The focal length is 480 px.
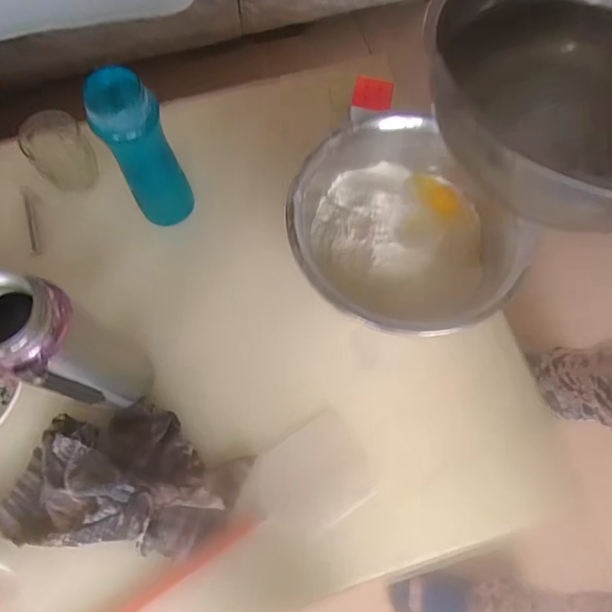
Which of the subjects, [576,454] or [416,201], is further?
[576,454]

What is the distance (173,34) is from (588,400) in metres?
1.188

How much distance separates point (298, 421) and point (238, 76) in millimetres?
1195

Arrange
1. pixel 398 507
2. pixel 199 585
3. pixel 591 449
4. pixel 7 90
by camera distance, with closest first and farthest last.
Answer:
pixel 199 585, pixel 398 507, pixel 591 449, pixel 7 90

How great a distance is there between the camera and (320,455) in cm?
57.9

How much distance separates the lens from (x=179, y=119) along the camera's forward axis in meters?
0.660

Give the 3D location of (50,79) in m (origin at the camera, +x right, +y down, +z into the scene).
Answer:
(-0.610, -0.539, 1.154)

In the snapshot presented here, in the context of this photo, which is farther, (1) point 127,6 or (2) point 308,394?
(1) point 127,6

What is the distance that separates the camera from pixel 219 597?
51.8cm

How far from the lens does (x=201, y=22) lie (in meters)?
1.163

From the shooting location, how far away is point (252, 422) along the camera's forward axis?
59.6 cm

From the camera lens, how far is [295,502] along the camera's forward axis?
56.0 cm

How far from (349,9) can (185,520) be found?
1292mm

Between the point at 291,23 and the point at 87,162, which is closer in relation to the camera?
the point at 87,162

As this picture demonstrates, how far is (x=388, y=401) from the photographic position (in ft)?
1.999

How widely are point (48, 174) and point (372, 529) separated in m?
0.598

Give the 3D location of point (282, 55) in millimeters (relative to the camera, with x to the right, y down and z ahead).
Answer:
(-69, -721, 1393)

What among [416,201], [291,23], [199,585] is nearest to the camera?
[199,585]

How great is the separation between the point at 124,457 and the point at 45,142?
16.41 inches

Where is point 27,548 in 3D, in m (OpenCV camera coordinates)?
(-0.301, 0.262, 0.522)

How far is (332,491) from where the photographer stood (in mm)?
569

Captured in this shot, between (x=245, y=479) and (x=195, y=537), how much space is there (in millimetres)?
78

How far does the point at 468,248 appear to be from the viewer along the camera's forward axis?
24.80 inches
